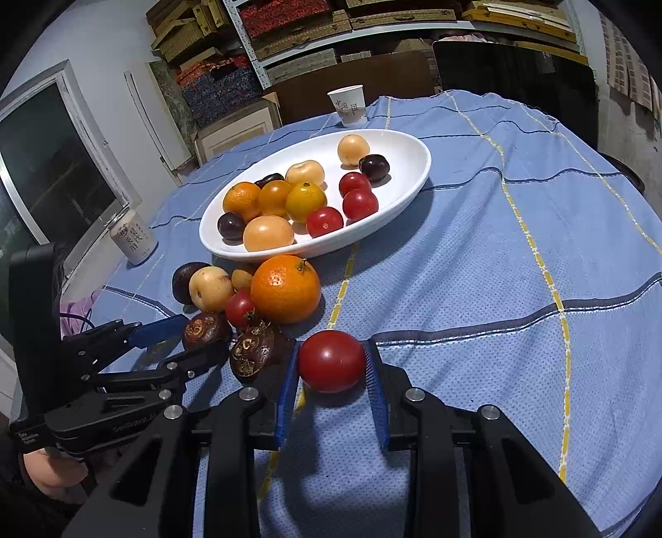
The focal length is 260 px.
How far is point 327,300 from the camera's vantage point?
17.7 cm

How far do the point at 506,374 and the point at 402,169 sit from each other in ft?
0.71

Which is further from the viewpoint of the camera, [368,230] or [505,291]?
[368,230]

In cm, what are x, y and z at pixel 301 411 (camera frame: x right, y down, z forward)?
(-1.7, 7.1, 12.6)

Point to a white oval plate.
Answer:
[408,182]

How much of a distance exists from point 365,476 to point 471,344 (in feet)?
0.29

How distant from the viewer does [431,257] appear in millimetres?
167

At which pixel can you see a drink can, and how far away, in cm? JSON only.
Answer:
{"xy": [133, 240], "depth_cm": 31.7}

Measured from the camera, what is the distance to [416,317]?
0.470 ft

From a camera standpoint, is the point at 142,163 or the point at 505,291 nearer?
the point at 505,291

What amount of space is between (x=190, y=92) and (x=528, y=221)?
1.91 metres

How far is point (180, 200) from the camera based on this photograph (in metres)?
0.46

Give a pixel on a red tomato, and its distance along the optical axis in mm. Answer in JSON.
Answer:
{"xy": [332, 361], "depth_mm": 108}

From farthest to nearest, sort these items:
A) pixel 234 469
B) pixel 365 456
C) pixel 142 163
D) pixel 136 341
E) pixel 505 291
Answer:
pixel 142 163
pixel 136 341
pixel 505 291
pixel 365 456
pixel 234 469

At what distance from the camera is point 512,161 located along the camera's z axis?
217 mm

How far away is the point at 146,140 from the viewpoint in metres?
1.03

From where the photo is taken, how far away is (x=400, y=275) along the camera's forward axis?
168 mm

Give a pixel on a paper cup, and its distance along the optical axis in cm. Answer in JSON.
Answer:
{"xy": [348, 106], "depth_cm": 40.9}

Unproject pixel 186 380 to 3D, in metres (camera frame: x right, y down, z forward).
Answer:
(-0.088, 0.059, 0.127)

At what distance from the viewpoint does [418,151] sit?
0.23 meters

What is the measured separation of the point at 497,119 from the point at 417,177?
0.32m
